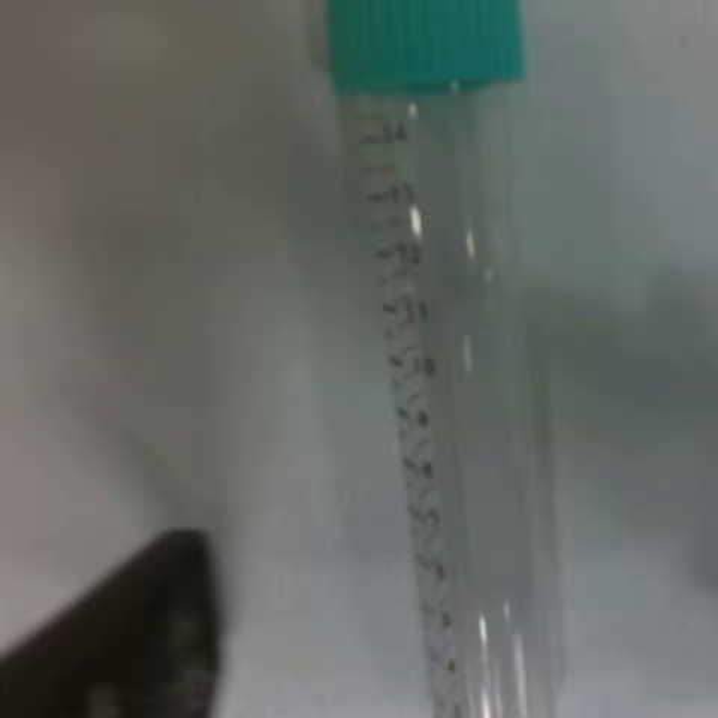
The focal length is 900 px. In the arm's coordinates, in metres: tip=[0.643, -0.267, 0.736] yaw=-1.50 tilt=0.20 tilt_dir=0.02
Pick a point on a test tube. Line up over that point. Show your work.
Test tube: pixel (464, 376)
Going straight down, the gripper lands at: (507, 567)
Gap right in the picture ≈ -0.005 m
Gap up in the picture ≈ 0.027 m
Picture right, in the arm's axes = (cos(yaw), sin(yaw)) = (cos(-1.50), sin(-1.50)) = (0.071, -0.997)
Picture up, in the arm's axes = (-sin(yaw), cos(yaw)) = (0.997, 0.071)
Move = gap right × picture right + gap up × picture up = -0.005 × (0.071, -0.997) + 0.027 × (0.997, 0.071) = (0.027, 0.007) m
Goal = tip + move = (0.643, -0.267) + (0.027, 0.007) = (0.670, -0.260) m
Distance to move = √(0.027² + 0.007²) = 0.028 m
Lined up to begin with (within 0.02 m)? 0.028 ≥ 0.02, so no
